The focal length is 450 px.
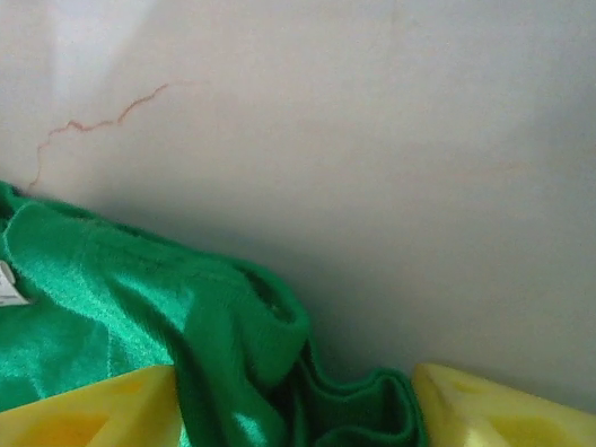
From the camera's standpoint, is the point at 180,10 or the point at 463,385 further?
the point at 180,10

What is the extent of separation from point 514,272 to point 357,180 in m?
0.034

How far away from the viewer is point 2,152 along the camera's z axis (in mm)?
173

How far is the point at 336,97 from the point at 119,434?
7.2cm

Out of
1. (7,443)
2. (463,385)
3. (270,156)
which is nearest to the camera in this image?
(7,443)

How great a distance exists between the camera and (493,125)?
0.077 meters

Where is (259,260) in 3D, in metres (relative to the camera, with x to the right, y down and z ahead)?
(-0.010, 0.009, 0.111)

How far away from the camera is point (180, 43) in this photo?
4.40 inches

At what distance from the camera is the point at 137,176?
0.131 m

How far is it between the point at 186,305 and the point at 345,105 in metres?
0.052

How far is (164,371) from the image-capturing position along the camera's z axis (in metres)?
0.084

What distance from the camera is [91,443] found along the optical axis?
0.201 feet

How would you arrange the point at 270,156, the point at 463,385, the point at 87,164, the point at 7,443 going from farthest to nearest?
the point at 87,164, the point at 270,156, the point at 463,385, the point at 7,443

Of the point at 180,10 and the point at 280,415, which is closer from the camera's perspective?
the point at 280,415

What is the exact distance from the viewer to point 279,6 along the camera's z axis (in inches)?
3.73

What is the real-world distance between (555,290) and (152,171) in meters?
0.103

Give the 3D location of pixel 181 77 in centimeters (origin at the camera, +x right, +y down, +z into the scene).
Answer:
(-3.0, -3.8, 11.4)

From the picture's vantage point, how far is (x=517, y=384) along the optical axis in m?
0.083

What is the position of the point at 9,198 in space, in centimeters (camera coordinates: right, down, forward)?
(-11.0, -1.0, 16.5)

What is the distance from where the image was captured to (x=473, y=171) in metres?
0.080

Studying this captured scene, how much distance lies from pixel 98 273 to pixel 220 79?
5.4cm

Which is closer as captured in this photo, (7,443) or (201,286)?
(7,443)

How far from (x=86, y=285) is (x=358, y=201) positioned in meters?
0.066
